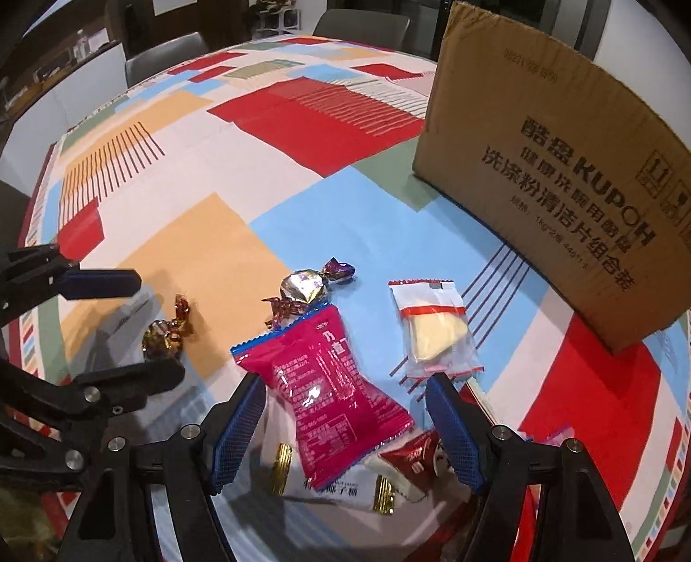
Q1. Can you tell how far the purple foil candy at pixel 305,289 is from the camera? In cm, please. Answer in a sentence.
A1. The purple foil candy at pixel 305,289 is at a depth of 14.2 cm.

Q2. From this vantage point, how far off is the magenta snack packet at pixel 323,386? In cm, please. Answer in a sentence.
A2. Looking through the camera, the magenta snack packet at pixel 323,386 is about 10.8 cm away.

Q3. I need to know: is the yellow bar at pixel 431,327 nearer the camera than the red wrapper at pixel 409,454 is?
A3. no

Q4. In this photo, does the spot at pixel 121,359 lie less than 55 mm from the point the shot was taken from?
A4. no

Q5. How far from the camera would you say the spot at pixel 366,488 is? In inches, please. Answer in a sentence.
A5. The spot at pixel 366,488 sits 4.0 in from the camera.

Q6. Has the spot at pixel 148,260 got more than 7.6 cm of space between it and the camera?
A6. yes

